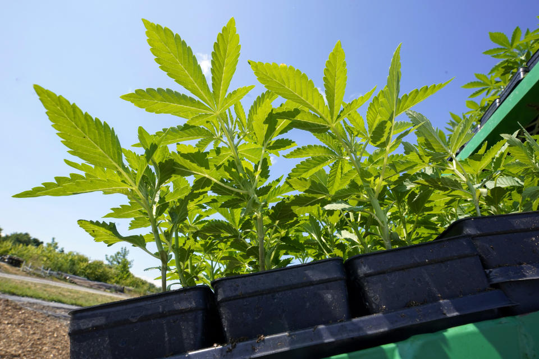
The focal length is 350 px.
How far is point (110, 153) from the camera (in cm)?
26.6
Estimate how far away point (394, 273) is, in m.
0.24
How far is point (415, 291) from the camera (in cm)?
23.8
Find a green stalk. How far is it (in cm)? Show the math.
Location: (369, 192)
Edge pixels: (332, 124), (390, 248)
Span in the image = sqrt((390 - 332)^2 + (248 - 124)^2) = 137 px
True span ≈ 11.1 cm
Distance from the camera = focal length * true span / span in the image = 350 * 11.1 / 137 = 28.4 cm
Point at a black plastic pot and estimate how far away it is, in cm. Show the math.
Location: (414, 275)
Edge pixels: (349, 286), (480, 264)
Span in the image = sqrt((480 - 349)^2 + (286 - 264)^2) = 133 px
True span ≈ 9.2 cm
Distance from the camera = focal length * true span / span in the image = 350 * 9.2 / 133 = 24.2 cm
